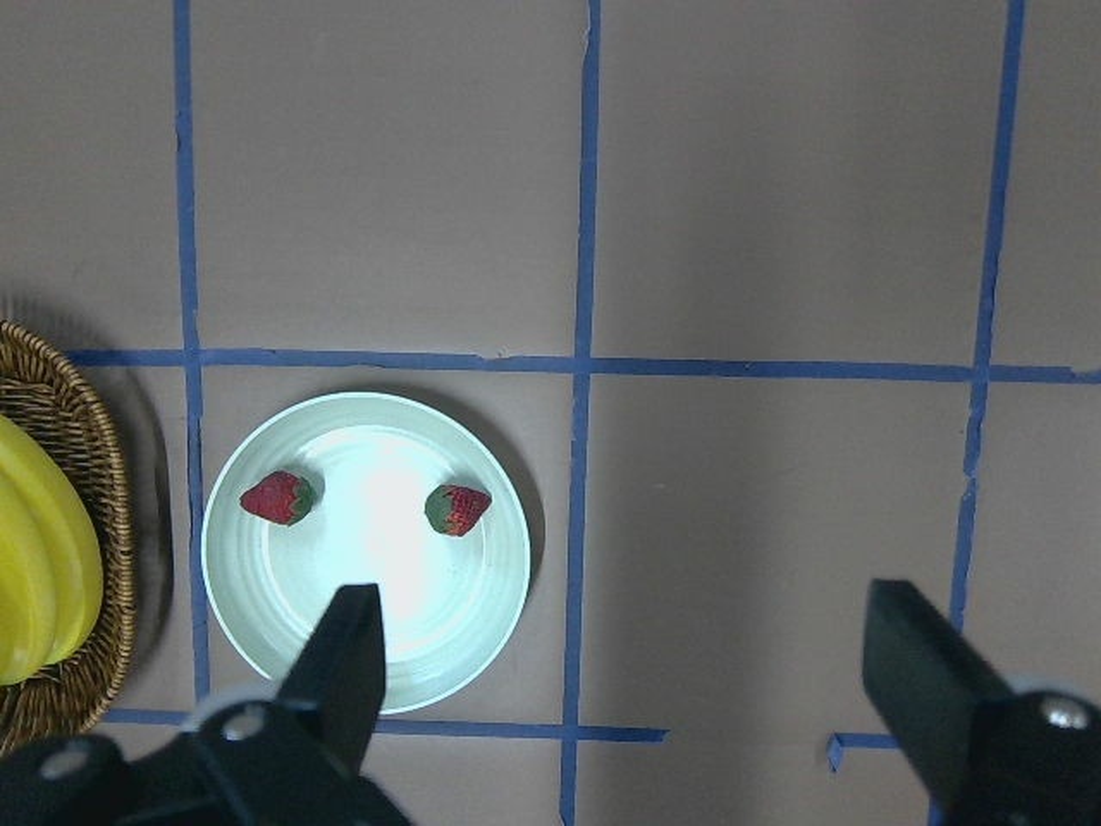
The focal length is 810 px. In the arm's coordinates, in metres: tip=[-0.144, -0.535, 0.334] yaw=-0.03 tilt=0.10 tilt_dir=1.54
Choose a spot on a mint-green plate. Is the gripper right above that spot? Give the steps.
Mint-green plate: pixel (375, 451)
Spot straight below the gripper: (596, 417)
Gap right in the picture ≈ -0.135 m
Gap up in the picture ≈ -0.018 m
Picture right, in the arm's axes = (cos(yaw), sin(yaw)) = (cos(-0.03), sin(-0.03)) = (1.000, -0.030)
Picture up, in the arm's axes = (-sin(yaw), cos(yaw)) = (0.030, 1.000)
Move = gap right × picture right + gap up × picture up = -0.135 × (1.000, -0.030) + (-0.018) × (0.030, 1.000) = (-0.136, -0.014) m
Target = tip + move = (-0.144, -0.535) + (-0.136, -0.014) = (-0.280, -0.549) m
Distance to move = √((-0.136)² + (-0.014)²) = 0.137 m
Lined up (within 0.02 m)? 0.137 ≥ 0.02, so no
